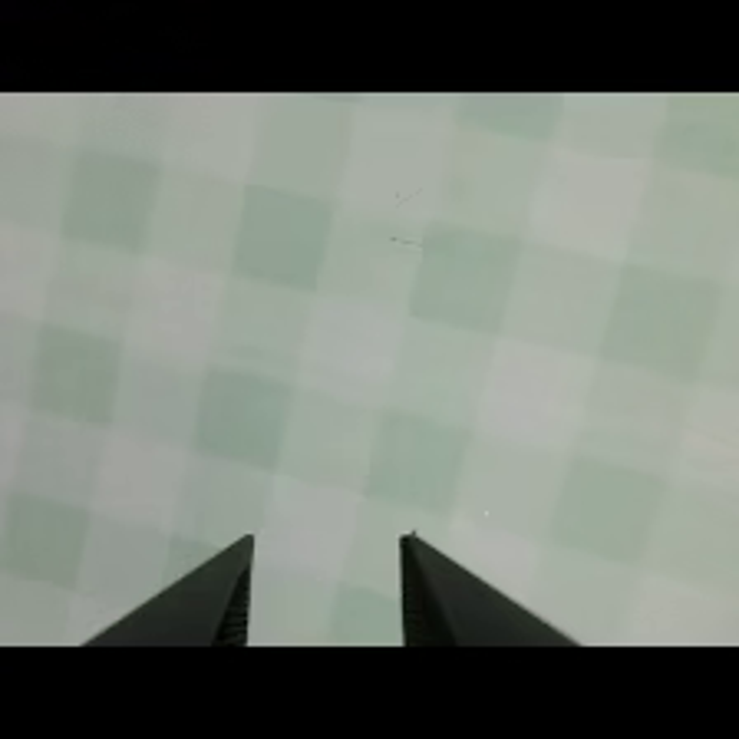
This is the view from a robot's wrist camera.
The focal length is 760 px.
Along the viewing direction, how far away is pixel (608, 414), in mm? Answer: 307 mm
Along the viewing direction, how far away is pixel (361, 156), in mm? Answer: 314 mm
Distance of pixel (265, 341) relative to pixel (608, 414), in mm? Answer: 146 mm
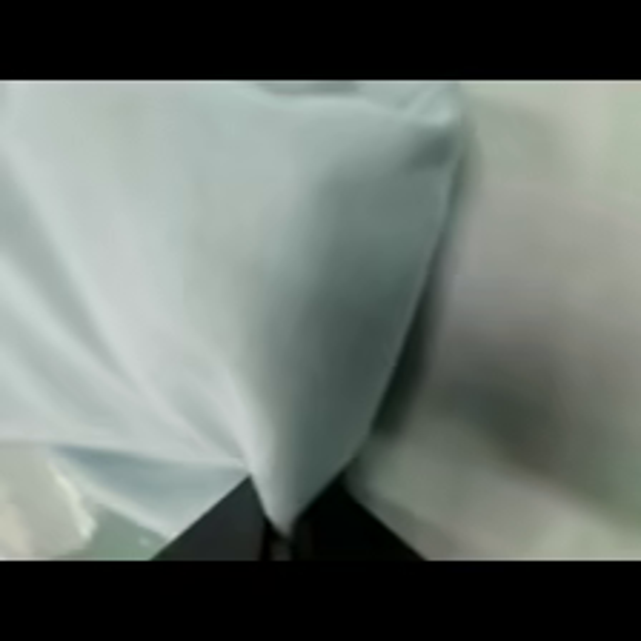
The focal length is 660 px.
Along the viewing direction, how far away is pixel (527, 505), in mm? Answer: 148 mm
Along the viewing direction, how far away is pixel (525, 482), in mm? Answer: 146 mm
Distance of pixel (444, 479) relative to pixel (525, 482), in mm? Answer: 22 mm
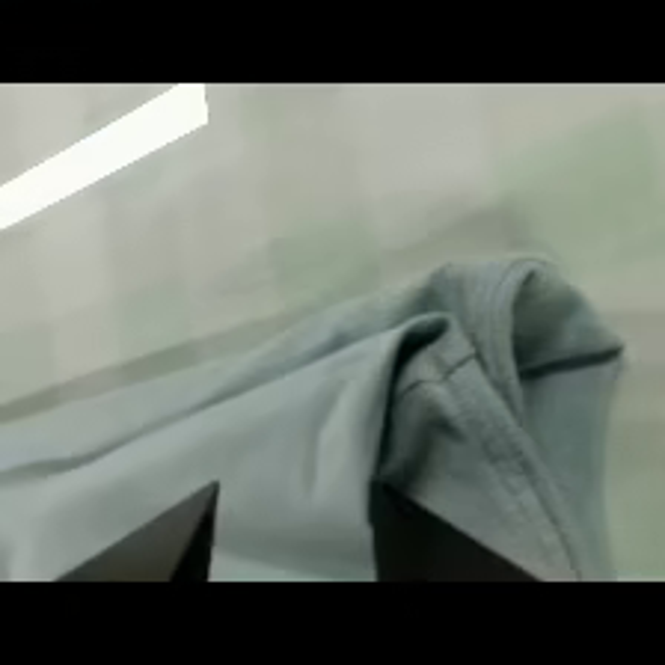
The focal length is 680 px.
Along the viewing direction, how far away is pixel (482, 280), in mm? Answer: 179 mm
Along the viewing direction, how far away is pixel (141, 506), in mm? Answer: 250 mm
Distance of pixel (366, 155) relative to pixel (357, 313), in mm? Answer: 48 mm
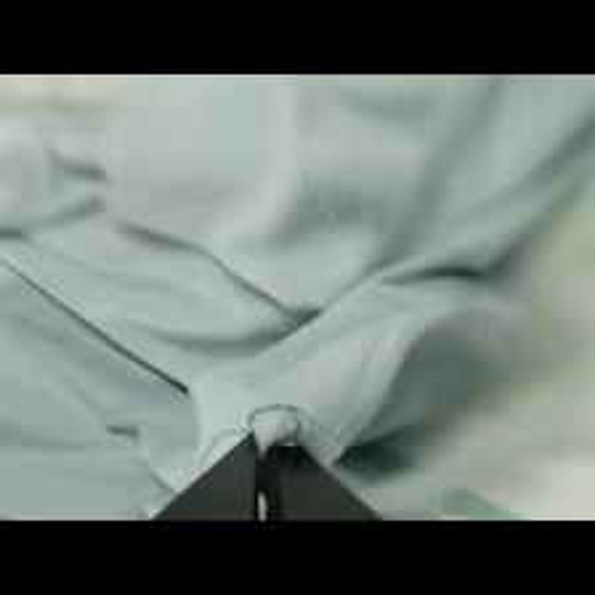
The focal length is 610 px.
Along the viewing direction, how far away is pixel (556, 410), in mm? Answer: 301 mm
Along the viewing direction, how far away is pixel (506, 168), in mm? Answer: 298 mm
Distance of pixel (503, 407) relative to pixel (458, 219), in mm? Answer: 101 mm
